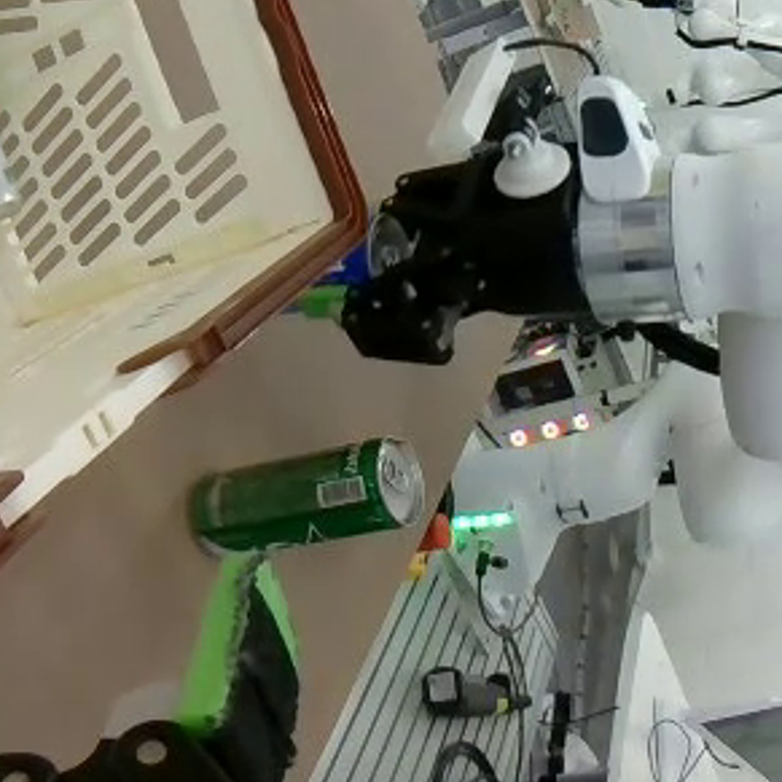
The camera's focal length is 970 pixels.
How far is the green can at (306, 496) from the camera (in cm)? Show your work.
Real size ≈ 4.7 cm
Edges: (298, 460), (316, 542)
Size in the image = √((316 − 298)² + (542 − 460)²) = 84 px
Depth = focal length × real size ÷ size in the image = 970 × 4.7 ÷ 84 = 54.3 cm
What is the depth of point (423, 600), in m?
1.046
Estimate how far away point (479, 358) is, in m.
1.056
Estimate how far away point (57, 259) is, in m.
0.444
